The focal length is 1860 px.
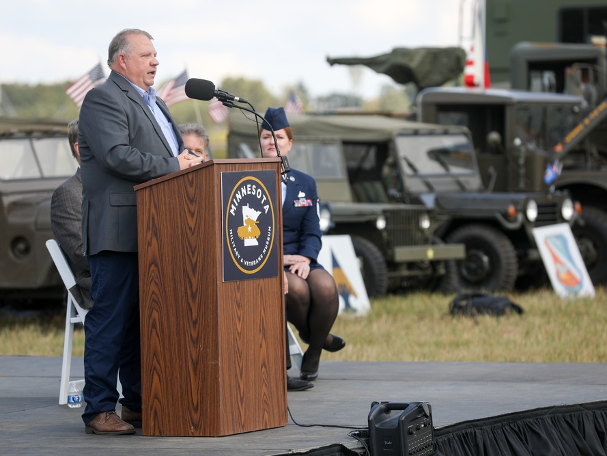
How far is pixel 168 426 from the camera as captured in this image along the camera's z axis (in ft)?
22.9

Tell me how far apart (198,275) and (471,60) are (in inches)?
806

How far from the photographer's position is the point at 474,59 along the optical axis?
89.7ft

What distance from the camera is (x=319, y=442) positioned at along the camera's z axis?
6.68 meters

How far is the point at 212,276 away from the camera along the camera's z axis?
21.9ft

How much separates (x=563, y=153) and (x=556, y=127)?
924 millimetres

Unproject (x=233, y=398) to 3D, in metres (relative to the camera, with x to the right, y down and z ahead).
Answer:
(-0.26, 0.62, 6.84)

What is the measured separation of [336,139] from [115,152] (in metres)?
14.0

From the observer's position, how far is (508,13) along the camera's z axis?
37.2 m

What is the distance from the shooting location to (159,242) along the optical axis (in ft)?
22.7

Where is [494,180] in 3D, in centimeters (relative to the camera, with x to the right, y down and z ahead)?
(234, -59, 2278)

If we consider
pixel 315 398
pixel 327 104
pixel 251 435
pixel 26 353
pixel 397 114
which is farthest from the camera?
pixel 327 104

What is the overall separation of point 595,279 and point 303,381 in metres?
11.9

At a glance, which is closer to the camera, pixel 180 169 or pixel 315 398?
pixel 180 169

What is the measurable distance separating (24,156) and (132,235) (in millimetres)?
10223

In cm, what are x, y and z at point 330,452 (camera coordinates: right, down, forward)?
(9, 79, 654)

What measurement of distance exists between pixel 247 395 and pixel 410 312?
1027 cm

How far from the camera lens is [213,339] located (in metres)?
6.71

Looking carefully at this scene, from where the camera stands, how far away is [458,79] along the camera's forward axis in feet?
89.7

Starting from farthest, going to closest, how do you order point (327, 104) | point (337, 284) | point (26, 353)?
point (327, 104)
point (337, 284)
point (26, 353)

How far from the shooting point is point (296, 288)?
30.5 ft
